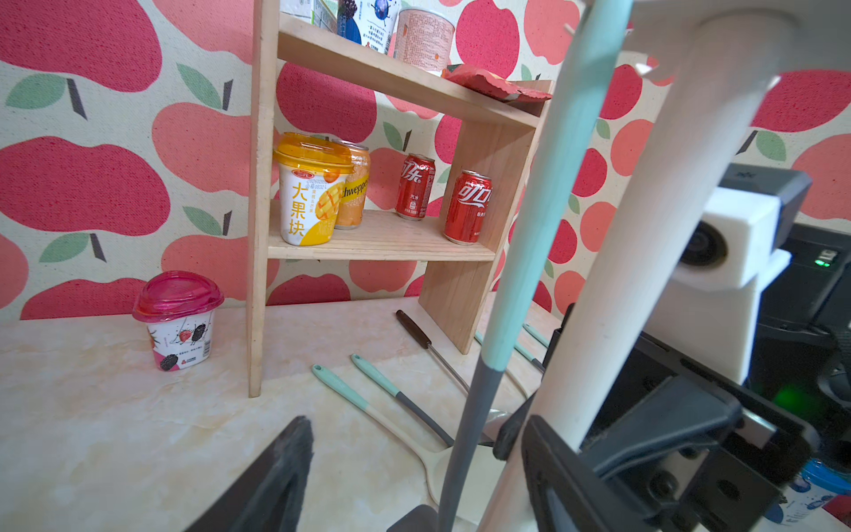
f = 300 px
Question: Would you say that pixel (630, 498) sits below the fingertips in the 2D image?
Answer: Yes.

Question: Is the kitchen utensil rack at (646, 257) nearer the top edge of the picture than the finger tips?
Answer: Yes.

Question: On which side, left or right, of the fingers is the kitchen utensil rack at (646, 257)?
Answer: Right.

